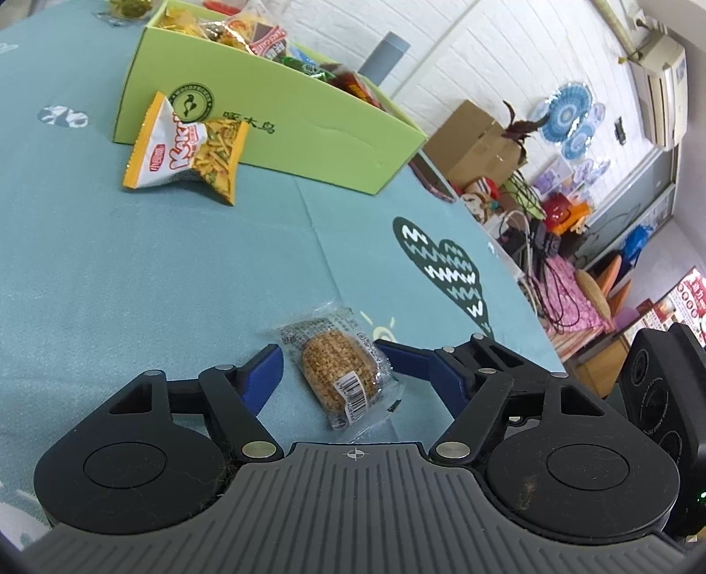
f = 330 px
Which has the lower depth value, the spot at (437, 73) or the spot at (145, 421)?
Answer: the spot at (145, 421)
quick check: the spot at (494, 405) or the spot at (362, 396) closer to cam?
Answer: the spot at (494, 405)
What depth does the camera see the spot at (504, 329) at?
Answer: 365 millimetres
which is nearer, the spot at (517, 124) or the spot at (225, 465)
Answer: the spot at (225, 465)
